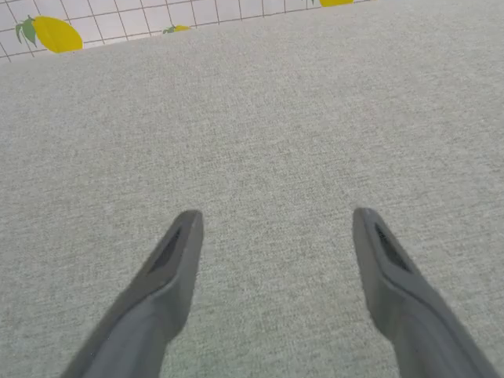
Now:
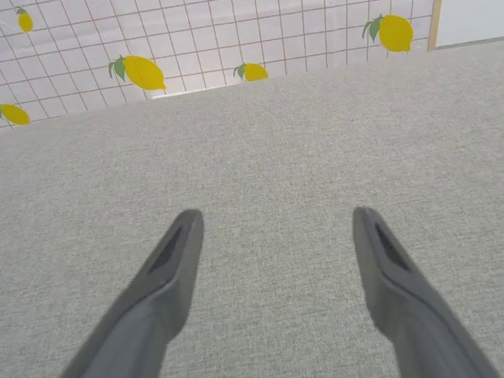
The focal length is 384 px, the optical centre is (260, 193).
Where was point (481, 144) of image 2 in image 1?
[415, 93]
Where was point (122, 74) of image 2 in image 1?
[33, 38]
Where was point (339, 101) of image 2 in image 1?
[257, 51]
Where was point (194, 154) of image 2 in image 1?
[75, 115]
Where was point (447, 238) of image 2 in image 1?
[373, 205]
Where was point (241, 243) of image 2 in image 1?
[117, 223]
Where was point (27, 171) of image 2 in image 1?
out of view
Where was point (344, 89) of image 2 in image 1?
[265, 37]
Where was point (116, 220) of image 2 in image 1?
out of view
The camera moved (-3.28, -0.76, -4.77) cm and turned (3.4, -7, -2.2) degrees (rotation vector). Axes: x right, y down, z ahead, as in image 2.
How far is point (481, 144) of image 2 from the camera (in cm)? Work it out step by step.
Match in image 1: (415, 93)
Lens distortion: small
Corrected for the turn = (415, 93) rotated by (-3.4, 7, 2.2) degrees = (474, 119)
Shift in y = 119 - 144 = -25 px
Pixels from centre = 119 - 193 = -74 px
Depth = (focal length * move down - pixels from centre * move ahead) / shift = (384 * (-0.76) - (-74) * (-4.77)) / (-25) = (-291.84 - 352.98) / (-25) = -644.82 / (-25) = 25.8 cm
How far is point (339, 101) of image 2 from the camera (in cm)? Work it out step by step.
Match in image 1: (257, 51)
Lens distortion: small
Corrected for the turn = (257, 51) rotated by (-3.4, 7, 2.2) degrees = (309, 76)
Shift in x = 309 - 339 = -30 px
Pixels from centre = 309 - 260 = 49 px
Depth = (focal length * move right - pixels from centre * move ahead) / shift = (384 * (-3.28) - 49 * (-4.77)) / (-30) = (-1259.52 - (-233.73)) / (-30) = -1025.79 / (-30) = 34.2 cm
